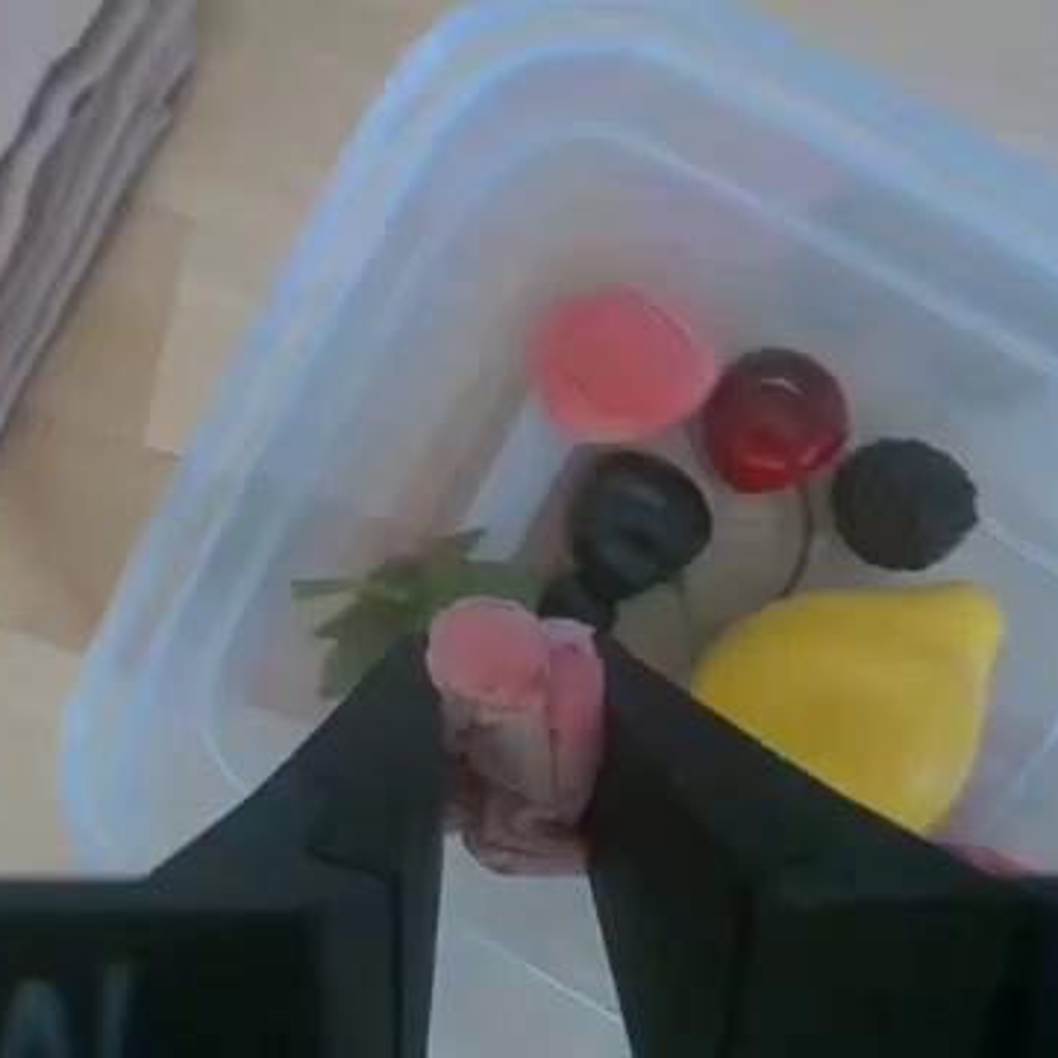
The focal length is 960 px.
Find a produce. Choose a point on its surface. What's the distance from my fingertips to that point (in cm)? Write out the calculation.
Where the fingertips would meet: at (527, 695), depth ≈ 10.9 cm
Produce: at (847, 674), depth ≈ 14.2 cm
Ahead = object depth − fingertip depth = 14.2 − 10.9 = 3.3 cm
Right of the fingertips ≈ 5.1 cm
Down from the fingertips ≈ 0.3 cm
Distance = √(ahead² + right² + down²) = √(3.3² + 5.1² + 0.3²) = 6.1 cm
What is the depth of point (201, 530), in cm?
18.9
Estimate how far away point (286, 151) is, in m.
0.177
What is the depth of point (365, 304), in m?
0.179
